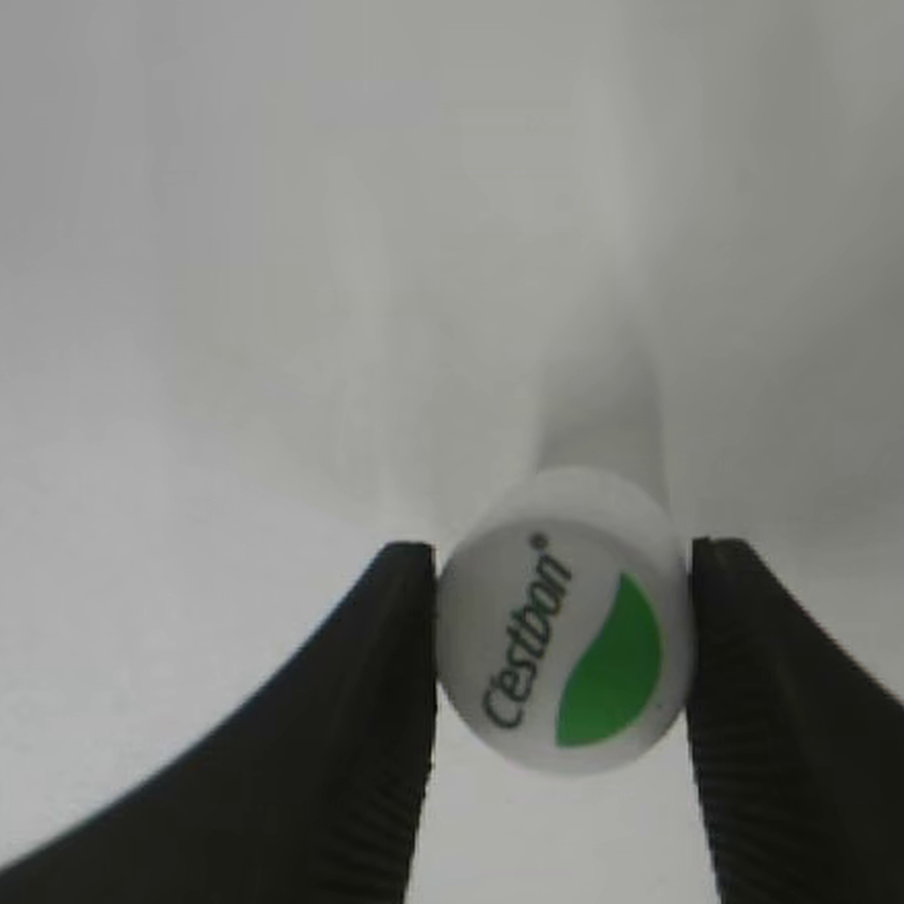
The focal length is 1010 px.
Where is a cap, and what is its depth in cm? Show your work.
Pixel: (566, 642)
Opposite edges: (565, 467), (565, 773)
Size in the image = 773 − 467 = 306 px
Actual size ≈ 3.5 cm
Distance = focal length × actual size ÷ size in the image = 1010 × 3.5 ÷ 306 = 11.6 cm
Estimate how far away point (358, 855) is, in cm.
7.8
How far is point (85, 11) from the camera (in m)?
0.129
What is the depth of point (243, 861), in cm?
6.2
